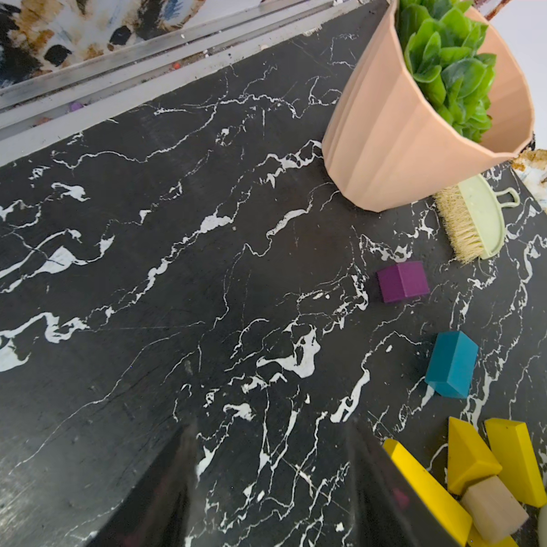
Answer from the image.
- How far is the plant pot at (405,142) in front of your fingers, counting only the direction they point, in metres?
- Something like 0.164 metres.
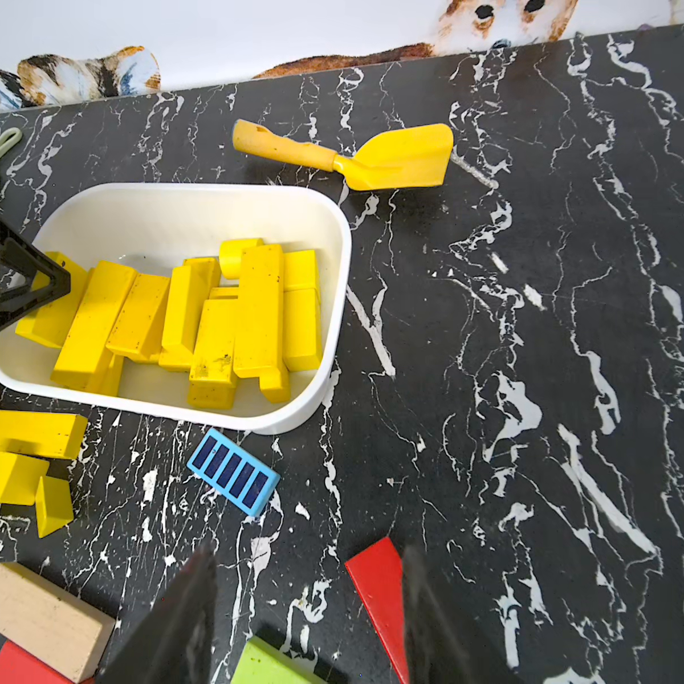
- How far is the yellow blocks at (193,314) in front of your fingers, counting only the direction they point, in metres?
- Something like 0.196 metres.
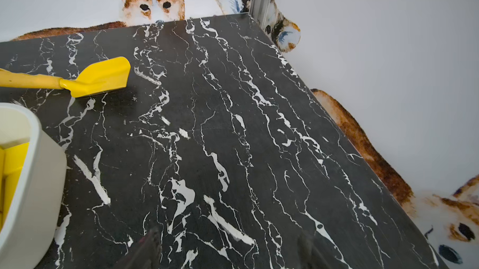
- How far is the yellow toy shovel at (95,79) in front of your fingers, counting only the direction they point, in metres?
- Something like 0.212 metres.
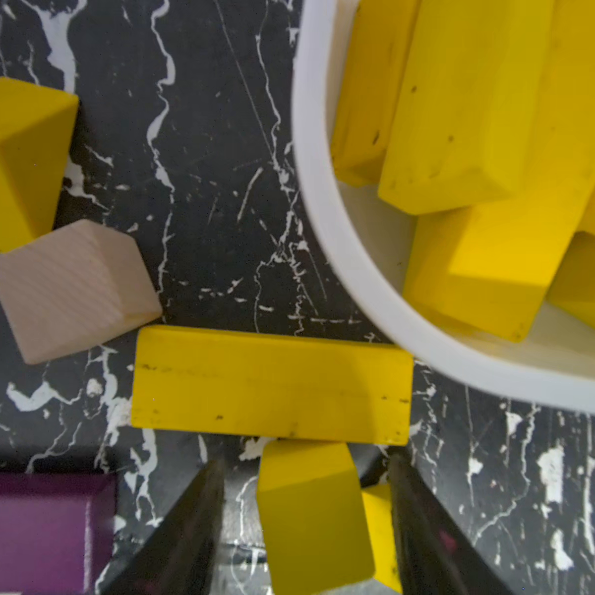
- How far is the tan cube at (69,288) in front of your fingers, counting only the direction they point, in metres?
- Something like 0.017 metres.
